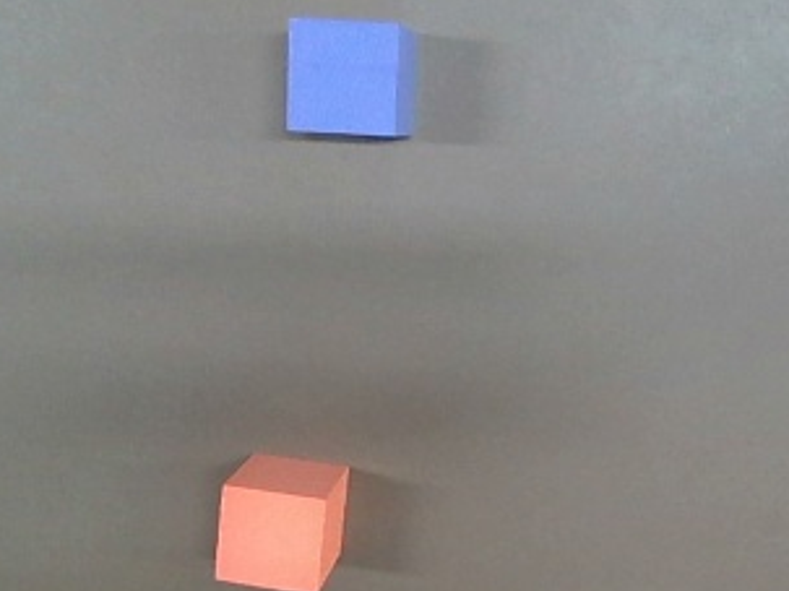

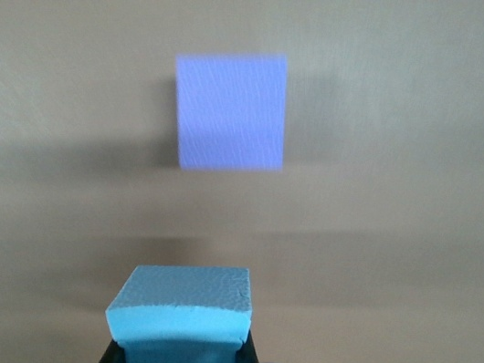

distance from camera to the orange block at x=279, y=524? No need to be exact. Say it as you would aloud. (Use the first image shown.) Fifty-eight centimetres
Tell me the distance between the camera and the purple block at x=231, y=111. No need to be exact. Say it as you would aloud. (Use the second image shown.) Nineteen centimetres
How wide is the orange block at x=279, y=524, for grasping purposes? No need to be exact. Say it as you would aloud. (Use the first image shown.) Eight centimetres
